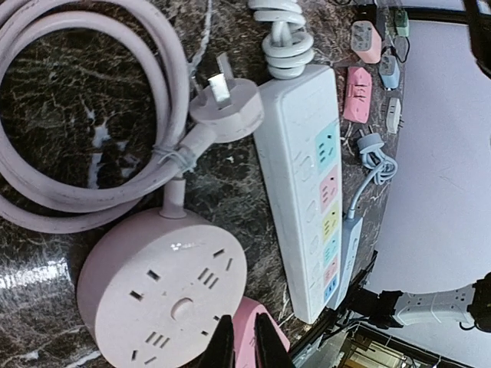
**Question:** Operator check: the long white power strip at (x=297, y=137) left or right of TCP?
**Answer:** My answer: right.

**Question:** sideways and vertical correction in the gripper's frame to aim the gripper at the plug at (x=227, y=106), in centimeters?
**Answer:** To line the gripper up with the plug at (x=227, y=106) in its own frame, it should move 0.8 cm to the left and 7.2 cm up.

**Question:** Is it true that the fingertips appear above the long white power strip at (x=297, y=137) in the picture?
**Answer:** No.

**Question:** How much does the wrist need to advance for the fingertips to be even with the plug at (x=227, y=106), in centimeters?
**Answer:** Estimated 6.0 cm.

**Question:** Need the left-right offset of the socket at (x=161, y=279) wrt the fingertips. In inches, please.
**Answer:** 1.5 in to the left to line up with the socket at (x=161, y=279).

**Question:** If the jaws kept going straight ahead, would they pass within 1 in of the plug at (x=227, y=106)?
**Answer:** No.

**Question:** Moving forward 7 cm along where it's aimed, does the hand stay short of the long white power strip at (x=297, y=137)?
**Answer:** Yes.

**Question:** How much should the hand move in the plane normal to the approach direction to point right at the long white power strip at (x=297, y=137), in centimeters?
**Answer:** The sideways and vertical offset from the gripper's axis to the long white power strip at (x=297, y=137) is 3.4 cm to the right and 4.8 cm up.

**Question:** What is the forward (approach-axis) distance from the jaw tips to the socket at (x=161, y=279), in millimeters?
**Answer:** 23 mm or so.

